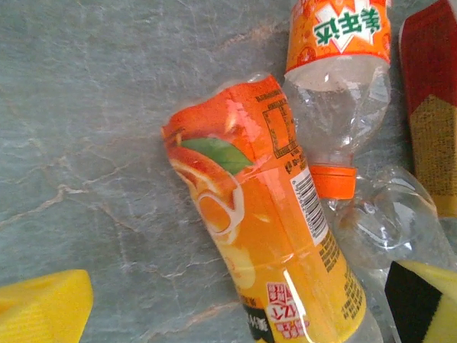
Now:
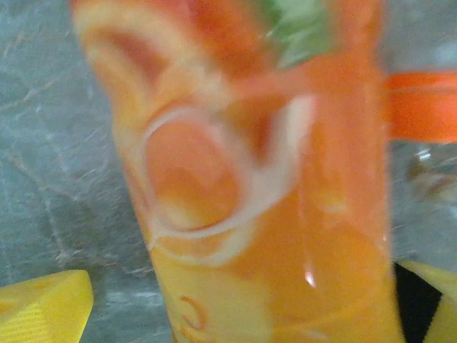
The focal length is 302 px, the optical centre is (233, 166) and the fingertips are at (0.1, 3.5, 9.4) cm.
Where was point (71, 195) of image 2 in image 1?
[133, 228]
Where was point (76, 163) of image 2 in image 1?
[137, 209]
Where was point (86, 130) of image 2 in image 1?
[145, 190]
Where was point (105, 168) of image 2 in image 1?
[155, 212]
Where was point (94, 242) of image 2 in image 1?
[144, 257]
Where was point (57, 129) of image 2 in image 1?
[129, 190]
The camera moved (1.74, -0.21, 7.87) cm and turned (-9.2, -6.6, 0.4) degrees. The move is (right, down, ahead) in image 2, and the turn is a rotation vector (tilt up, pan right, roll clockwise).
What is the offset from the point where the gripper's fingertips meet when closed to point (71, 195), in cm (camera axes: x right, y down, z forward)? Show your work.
Match in image 1: (133, 228)
Lens distortion: small
With the camera's turn undone = (133, 228) rotated by (9.2, 6.6, -0.4) degrees = (172, 178)
Shift in x = 172 − 71 = 101 px
Pixels from centre = 172 − 233 = -61 px
Depth = (focal length × move right − pixels from centre × move ahead) ÷ shift = (302 × 1.74 − (-61) × 7.87) ÷ 101 = (525.48 − (-480.07)) ÷ 101 = 1005.55 ÷ 101 = 10.0 cm
Right of the camera = (x − centre x) × depth ÷ focal length = (71 − 233) × 10.0 ÷ 302 = -5.4 cm
Down from the camera = (y − centre y) × depth ÷ focal length = (195 − 166) × 10.0 ÷ 302 = 1.0 cm
Offset = (right, down, depth) − fingertips = (-5.4, 1.0, 10.0) − (0.1, 3.5, 9.4) = (-5.5, -2.5, 0.6) cm
Is that point where the fingertips would close? no
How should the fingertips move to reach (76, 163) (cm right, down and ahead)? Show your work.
Match in image 1: (137, 209)
Lens distortion: small
With the camera's turn undone = (137, 209) rotated by (9.2, 6.6, -0.4) degrees = (175, 160)
Shift in x = 175 − 76 = 99 px
Pixels from centre = 175 − 233 = -58 px
Depth = (focal length × move right − pixels from centre × move ahead) ÷ shift = (302 × 1.74 − (-58) × 7.87) ÷ 99 = (525.48 − (-456.46)) ÷ 99 = 981.94 ÷ 99 = 9.9 cm
Right of the camera = (x − centre x) × depth ÷ focal length = (76 − 233) × 9.9 ÷ 302 = -5.1 cm
Down from the camera = (y − centre y) × depth ÷ focal length = (163 − 166) × 9.9 ÷ 302 = -0.1 cm
Offset = (right, down, depth) − fingertips = (-5.1, -0.1, 9.9) − (0.1, 3.5, 9.4) = (-5.2, -3.6, 0.5) cm
Is that point where the fingertips would close? no
